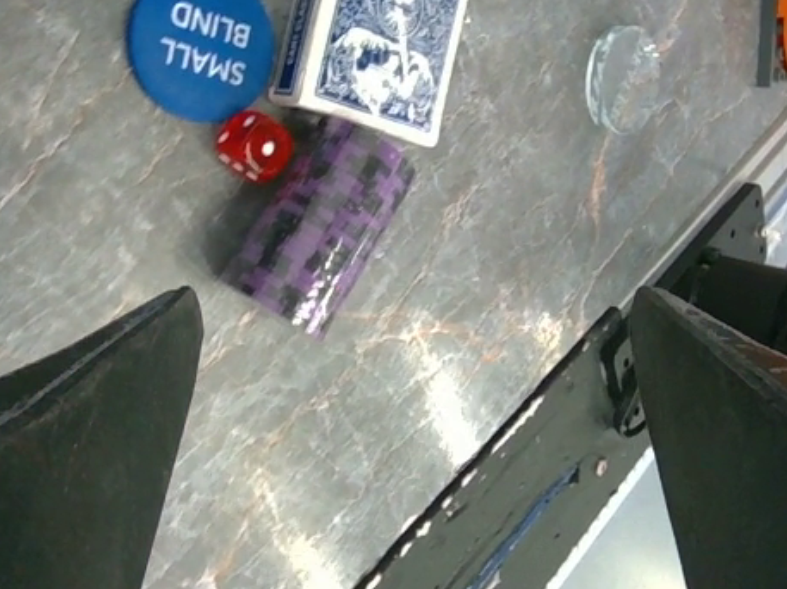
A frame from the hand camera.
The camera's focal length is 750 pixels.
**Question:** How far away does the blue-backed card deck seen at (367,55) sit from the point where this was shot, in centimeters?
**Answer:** about 25.9 cm

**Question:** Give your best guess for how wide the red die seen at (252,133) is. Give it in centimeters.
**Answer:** about 2.4 cm

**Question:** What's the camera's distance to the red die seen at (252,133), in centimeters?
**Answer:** about 23.6 cm

